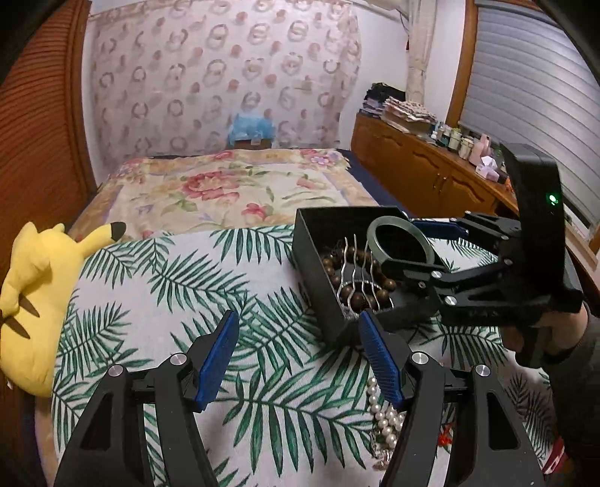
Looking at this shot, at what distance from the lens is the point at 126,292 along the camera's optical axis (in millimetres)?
191

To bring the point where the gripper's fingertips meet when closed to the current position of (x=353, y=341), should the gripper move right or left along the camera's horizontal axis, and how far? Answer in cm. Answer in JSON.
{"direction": "right", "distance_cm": 4.5}

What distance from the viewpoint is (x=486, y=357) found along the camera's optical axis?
0.182 m

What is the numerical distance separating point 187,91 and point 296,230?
6.174 feet

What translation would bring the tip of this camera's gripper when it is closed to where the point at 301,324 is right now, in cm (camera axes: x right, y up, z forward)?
(0.2, -2.8, 7.0)

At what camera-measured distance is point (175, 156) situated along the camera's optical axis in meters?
1.110

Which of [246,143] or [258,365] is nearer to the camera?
[258,365]

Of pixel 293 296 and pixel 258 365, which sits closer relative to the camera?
pixel 258 365

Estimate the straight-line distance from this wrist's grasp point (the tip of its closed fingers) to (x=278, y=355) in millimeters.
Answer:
69

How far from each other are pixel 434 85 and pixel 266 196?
185.2 centimetres

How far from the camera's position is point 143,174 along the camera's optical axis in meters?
0.931

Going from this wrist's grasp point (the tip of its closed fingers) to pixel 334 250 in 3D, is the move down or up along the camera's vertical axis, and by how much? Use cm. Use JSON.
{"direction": "up", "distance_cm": 4.0}

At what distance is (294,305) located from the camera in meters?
0.215

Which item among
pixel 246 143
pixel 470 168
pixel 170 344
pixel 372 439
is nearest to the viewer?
pixel 372 439

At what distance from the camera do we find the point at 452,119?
1.323 m

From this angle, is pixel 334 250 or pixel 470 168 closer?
pixel 334 250

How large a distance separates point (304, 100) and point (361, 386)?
2081 millimetres

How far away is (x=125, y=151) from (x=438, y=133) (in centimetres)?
260.5

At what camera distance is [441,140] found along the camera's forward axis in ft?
4.517

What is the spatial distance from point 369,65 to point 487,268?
2.308 m

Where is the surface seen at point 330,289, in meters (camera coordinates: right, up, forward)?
(0.022, -0.025, 0.166)

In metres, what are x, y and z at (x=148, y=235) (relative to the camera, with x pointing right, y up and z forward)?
(-0.495, 0.064, 0.637)

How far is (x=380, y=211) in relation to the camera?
25.6cm

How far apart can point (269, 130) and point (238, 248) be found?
70.44 inches

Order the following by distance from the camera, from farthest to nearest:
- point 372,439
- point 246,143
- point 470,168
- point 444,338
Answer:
point 246,143
point 470,168
point 444,338
point 372,439

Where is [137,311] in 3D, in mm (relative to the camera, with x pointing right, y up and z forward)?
(-159, -55, 180)

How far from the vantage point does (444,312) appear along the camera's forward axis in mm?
116
